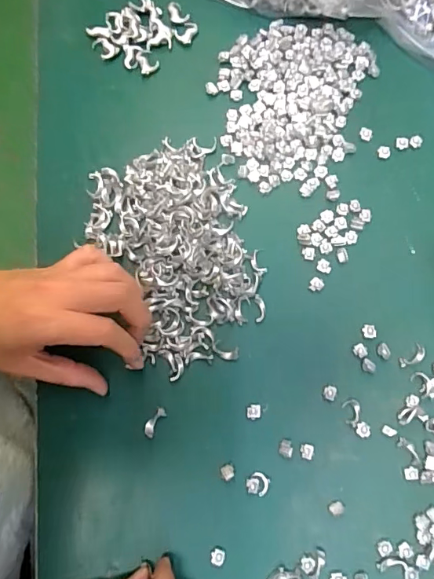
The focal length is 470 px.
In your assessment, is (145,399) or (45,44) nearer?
(145,399)

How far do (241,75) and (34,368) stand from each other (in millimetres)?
264

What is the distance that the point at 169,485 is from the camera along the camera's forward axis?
1.031 feet

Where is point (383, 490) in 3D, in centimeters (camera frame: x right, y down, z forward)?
(11.0, 13.3, 31.1)

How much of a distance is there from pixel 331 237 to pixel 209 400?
0.146 m

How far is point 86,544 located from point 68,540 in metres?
0.012

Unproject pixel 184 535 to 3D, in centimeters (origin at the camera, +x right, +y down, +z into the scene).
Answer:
(-2.1, 16.0, 30.7)

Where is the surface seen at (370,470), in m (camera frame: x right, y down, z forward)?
(0.102, 0.121, 0.313)

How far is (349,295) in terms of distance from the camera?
33.7cm

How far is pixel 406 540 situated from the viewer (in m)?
0.304

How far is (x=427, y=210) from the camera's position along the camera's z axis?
34.9cm

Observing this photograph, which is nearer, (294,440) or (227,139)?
(294,440)

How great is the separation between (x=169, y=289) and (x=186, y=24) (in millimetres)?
216

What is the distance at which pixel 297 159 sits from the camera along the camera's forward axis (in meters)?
0.354

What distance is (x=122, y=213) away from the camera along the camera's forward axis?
347mm

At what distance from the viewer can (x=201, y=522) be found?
0.308m

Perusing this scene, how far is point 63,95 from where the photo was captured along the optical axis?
371 mm

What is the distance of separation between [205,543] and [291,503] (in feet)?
0.202

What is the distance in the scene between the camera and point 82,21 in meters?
0.381
